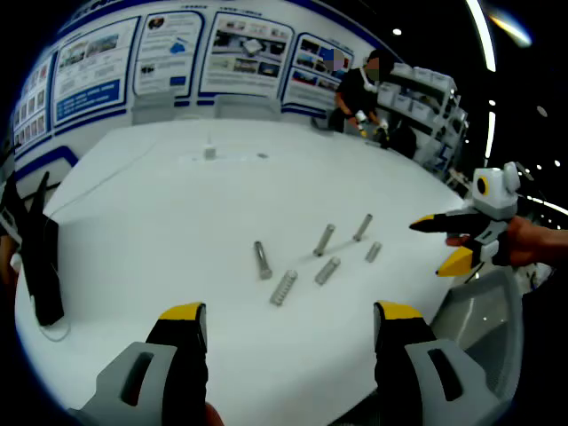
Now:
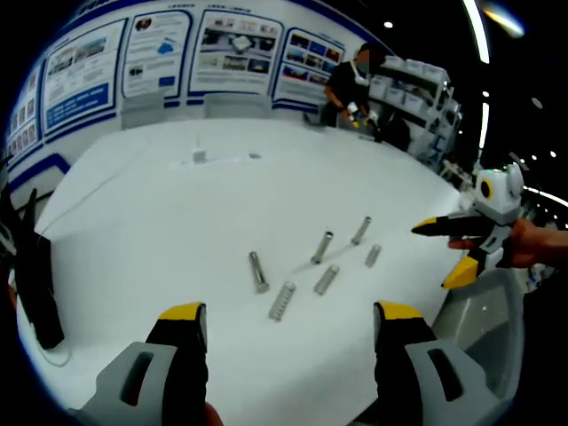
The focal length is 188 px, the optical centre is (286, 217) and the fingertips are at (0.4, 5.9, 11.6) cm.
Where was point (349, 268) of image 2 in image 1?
[350, 262]
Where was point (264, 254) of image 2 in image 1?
[268, 244]
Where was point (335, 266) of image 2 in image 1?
[336, 259]
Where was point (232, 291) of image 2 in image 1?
[236, 277]
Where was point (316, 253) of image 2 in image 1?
[318, 246]
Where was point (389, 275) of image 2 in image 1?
[389, 272]
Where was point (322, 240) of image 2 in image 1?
[324, 234]
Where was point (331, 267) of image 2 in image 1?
[332, 259]
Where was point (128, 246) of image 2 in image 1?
[136, 233]
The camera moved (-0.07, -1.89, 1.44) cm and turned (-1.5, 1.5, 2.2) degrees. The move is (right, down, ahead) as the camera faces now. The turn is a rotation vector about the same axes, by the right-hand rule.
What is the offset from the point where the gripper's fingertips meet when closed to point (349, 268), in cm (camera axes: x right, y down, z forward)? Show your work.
Match in image 1: (350, 262)
Lens distortion: small
Without the rotation = (350, 262) rotated by (1.5, -1.5, -2.2) degrees = (346, 254)
Disparity in y = 254 - 268 = -14 px
Pixels from centre = 254 - 217 = 37 px
Depth = (focal length * move down - pixels from centre * move ahead) / disparity = (188 * (-1.89) - 37 * 1.44) / (-14) = (-355.32 - 53.28) / (-14) = -408.6 / (-14) = 29.2 cm
Right of the camera ~ 10.3 cm
Down from the camera ~ 8.5 cm
Offset = (right, down, depth) - fingertips = (10.3, 8.5, 29.2) - (0.4, 5.9, 11.6) = (9.9, 2.6, 17.6) cm
If I closed now, would that point be between the fingertips? no
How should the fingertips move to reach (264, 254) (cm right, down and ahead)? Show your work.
Match in image 1: (268, 244)
Lens distortion: small
Without the rotation = (268, 244) rotated by (1.5, -1.5, -2.2) degrees = (264, 240)
Disparity in y = 240 - 254 = -14 px
Pixels from centre = 240 - 217 = 23 px
Depth = (focal length * move down - pixels from centre * move ahead) / disparity = (188 * (-1.89) - 23 * 1.44) / (-14) = (-355.32 - 33.12) / (-14) = -388.44 / (-14) = 27.7 cm
Right of the camera ~ -3.3 cm
Down from the camera ~ 5.7 cm
Offset = (right, down, depth) - fingertips = (-3.3, 5.7, 27.7) - (0.4, 5.9, 11.6) = (-3.7, -0.2, 16.1) cm
If I closed now, would that point be between the fingertips? no
